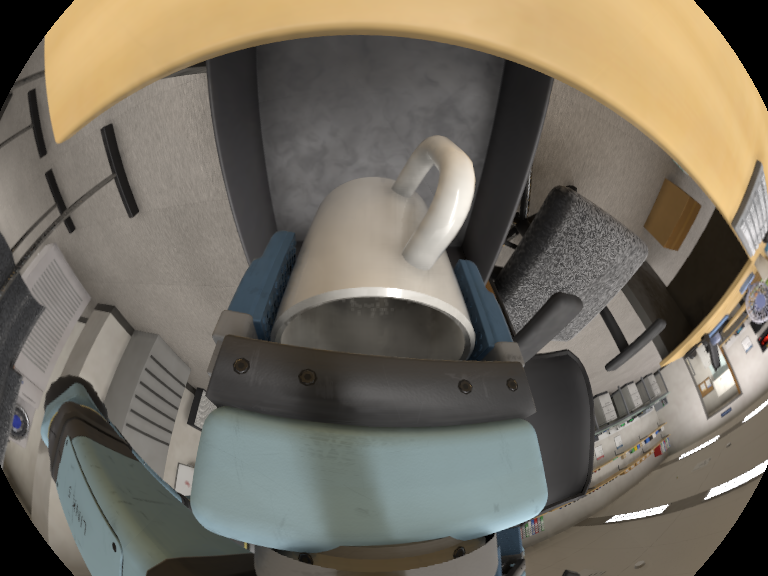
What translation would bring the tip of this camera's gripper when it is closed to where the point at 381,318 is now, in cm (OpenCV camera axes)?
(0.4, 2.6, 2.4)

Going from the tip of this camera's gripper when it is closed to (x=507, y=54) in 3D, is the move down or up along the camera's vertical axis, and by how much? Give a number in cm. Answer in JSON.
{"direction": "up", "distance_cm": 11.4}

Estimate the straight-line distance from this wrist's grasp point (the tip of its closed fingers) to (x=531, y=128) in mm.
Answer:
243

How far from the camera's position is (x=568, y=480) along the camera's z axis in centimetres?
46.0

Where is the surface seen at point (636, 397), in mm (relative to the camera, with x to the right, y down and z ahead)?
(5702, 2473, 3322)

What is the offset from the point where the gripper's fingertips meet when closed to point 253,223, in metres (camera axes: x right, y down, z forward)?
(-0.174, -0.081, 0.180)

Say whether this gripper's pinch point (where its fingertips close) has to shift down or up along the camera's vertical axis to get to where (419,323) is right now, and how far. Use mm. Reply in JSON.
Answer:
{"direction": "down", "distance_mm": 27}

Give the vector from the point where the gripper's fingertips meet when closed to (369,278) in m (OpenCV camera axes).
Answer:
(0.001, 0.005, -0.060)

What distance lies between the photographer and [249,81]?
213 millimetres

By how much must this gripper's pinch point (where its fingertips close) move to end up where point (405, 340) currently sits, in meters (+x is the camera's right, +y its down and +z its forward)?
(0.017, 0.037, 0.008)

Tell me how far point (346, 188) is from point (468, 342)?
0.095 m

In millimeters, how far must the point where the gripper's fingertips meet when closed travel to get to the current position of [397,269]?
57

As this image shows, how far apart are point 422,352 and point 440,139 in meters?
0.099

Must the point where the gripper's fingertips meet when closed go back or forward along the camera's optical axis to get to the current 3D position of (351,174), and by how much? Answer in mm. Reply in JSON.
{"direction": "forward", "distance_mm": 214}

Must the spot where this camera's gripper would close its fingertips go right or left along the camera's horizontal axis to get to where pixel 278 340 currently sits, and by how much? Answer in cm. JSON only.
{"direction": "left", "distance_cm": 3.3}

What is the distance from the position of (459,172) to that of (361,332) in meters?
0.107

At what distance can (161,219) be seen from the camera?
85.2 centimetres

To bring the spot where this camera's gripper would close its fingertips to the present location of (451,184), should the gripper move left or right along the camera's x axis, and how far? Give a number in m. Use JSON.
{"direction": "right", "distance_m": 0.024}

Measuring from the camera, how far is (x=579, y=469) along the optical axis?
18.60 inches

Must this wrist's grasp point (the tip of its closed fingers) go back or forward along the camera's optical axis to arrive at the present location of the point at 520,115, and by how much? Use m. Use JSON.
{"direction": "forward", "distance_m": 0.088}
